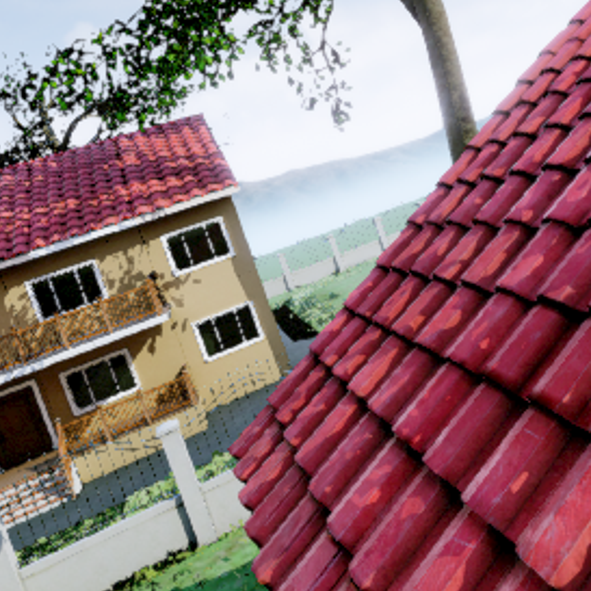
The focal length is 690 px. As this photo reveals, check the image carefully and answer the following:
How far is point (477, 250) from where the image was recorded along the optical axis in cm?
478

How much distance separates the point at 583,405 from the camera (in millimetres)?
2691

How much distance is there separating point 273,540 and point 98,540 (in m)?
11.1

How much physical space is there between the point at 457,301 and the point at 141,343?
2090 centimetres

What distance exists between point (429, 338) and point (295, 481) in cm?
129

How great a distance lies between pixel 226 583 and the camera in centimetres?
1287

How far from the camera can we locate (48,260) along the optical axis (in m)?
23.8

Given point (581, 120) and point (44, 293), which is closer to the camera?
point (581, 120)

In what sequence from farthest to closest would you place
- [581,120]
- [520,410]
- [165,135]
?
1. [165,135]
2. [581,120]
3. [520,410]

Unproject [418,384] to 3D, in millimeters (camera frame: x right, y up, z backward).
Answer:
(759, -514, -4224)

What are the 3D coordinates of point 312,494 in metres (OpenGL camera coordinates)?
(0.15, -1.12, -4.37)

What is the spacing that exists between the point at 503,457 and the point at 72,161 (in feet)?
87.7

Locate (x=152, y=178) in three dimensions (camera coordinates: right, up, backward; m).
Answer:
(-4.62, 4.13, -24.91)

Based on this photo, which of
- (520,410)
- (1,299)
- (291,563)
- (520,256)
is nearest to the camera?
(520,410)

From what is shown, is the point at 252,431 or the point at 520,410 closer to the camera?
the point at 520,410

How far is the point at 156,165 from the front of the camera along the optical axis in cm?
2574

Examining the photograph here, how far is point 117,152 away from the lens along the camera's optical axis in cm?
2725

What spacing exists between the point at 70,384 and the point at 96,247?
422 cm

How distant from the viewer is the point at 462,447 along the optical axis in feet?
10.6

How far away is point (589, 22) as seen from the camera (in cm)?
596

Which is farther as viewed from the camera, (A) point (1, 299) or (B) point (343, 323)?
(A) point (1, 299)

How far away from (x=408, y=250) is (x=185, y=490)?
9932 millimetres

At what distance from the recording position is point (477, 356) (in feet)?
12.1
